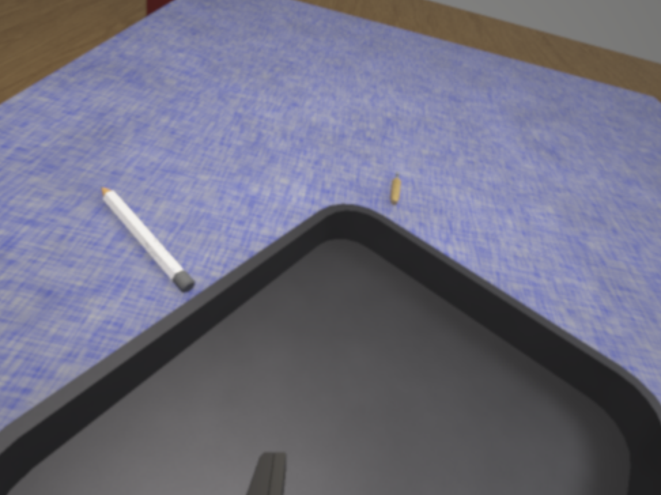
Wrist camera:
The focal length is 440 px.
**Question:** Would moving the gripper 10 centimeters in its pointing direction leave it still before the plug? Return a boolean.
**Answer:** true

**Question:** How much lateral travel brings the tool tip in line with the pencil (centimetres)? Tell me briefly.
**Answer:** Best guess: 13.7 centimeters to the left.

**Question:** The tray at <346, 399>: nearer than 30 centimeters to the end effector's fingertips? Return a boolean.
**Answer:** true

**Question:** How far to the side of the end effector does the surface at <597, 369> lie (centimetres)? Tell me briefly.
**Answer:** About 10.5 centimeters to the right, I think.

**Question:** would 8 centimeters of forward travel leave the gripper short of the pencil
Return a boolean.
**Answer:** true

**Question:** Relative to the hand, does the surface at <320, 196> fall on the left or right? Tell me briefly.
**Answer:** That's left.

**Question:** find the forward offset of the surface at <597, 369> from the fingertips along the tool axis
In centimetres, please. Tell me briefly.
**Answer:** I'd say 12.9 centimeters.

